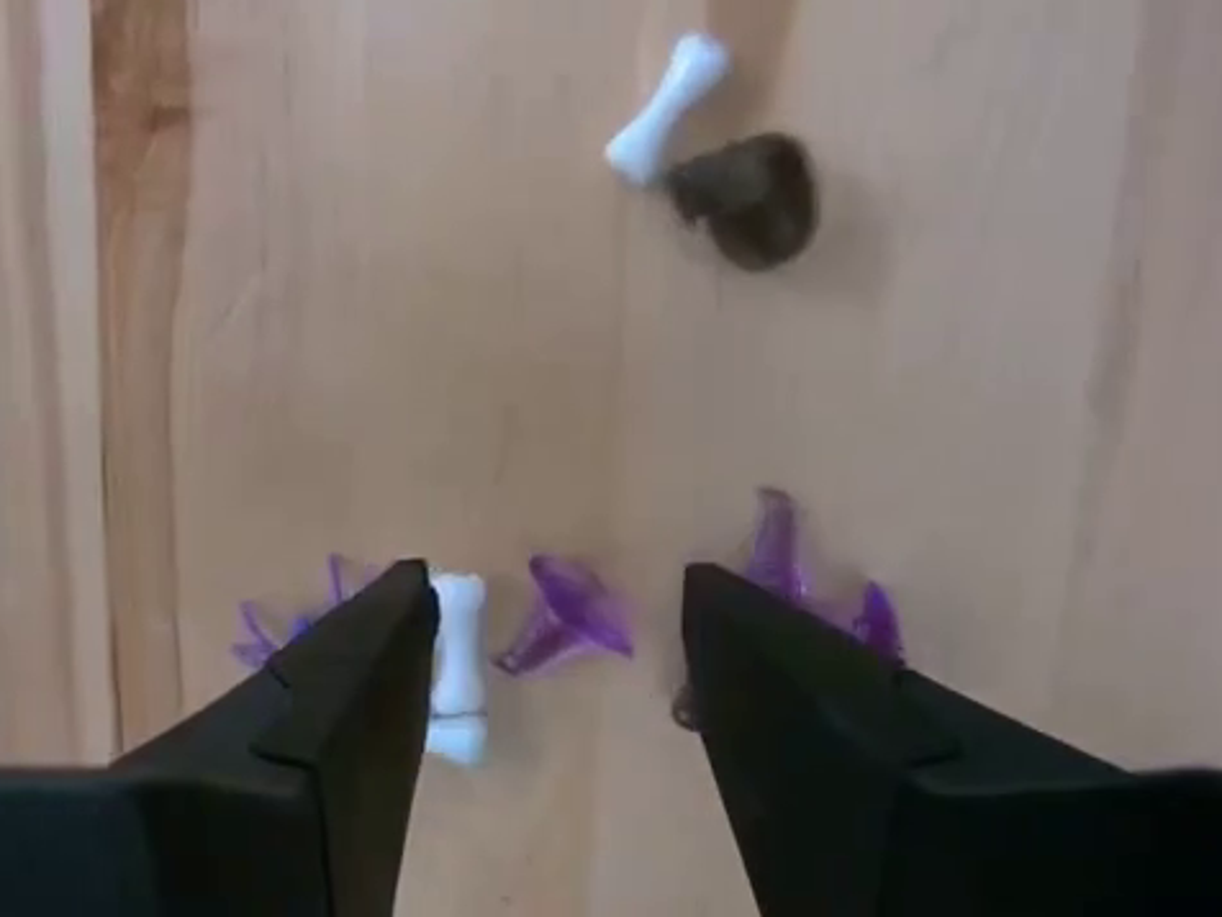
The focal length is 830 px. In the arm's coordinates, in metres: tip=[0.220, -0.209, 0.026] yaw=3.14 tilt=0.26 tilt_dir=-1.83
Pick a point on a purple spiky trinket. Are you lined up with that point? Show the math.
Purple spiky trinket: pixel (563, 612)
Where the gripper would land: (535, 546)
Gap right in the picture ≈ 0.005 m
Gap up in the picture ≈ -0.012 m
Picture right, in the arm's axes = (cos(yaw), sin(yaw)) = (cos(3.14), sin(3.14)) = (-1.000, 0.002)
Picture up, in the arm's axes = (-sin(yaw), cos(yaw)) = (-0.002, -1.000)
Move = gap right × picture right + gap up × picture up = 0.005 × (-1.000, 0.002) + (-0.012) × (-0.002, -1.000) = (-0.005, 0.012) m
Target = tip + move = (0.220, -0.209) + (-0.005, 0.012) = (0.215, -0.197) m
Distance to move = √((-0.005)² + 0.012²) = 0.013 m
Lined up (within 0.02 m)? 0.013 < 0.02, so yes
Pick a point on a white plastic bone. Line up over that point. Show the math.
White plastic bone: pixel (455, 666)
Where the gripper would land: (535, 546)
Gap right in the picture ≈ -0.015 m
Gap up in the picture ≈ -0.020 m
Picture right, in the arm's axes = (cos(yaw), sin(yaw)) = (cos(3.14), sin(3.14)) = (-1.000, 0.002)
Picture up, in the arm's axes = (-sin(yaw), cos(yaw)) = (-0.002, -1.000)
Move = gap right × picture right + gap up × picture up = -0.015 × (-1.000, 0.002) + (-0.020) × (-0.002, -1.000) = (0.015, 0.020) m
Target = tip + move = (0.220, -0.209) + (0.015, 0.020) = (0.235, -0.189) m
Distance to move = √(0.015² + 0.020²) = 0.025 m
Lined up before the move (within 0.02 m)? 0.025 ≥ 0.02, so no
